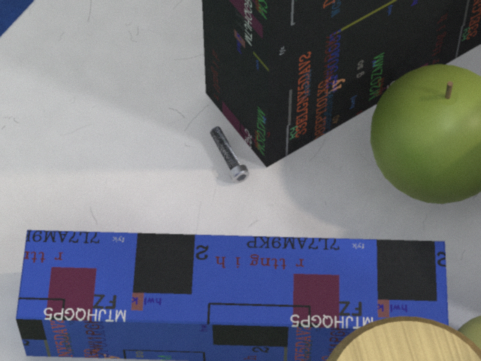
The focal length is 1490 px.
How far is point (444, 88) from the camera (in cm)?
67.4
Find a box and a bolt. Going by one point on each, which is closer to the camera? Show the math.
Box: at (217, 293), depth ≈ 64.3 cm
Bolt: at (229, 156), depth ≈ 71.8 cm
Depths: 64.3 < 71.8
Answer: box
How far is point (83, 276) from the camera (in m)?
0.65
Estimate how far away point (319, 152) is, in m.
0.73
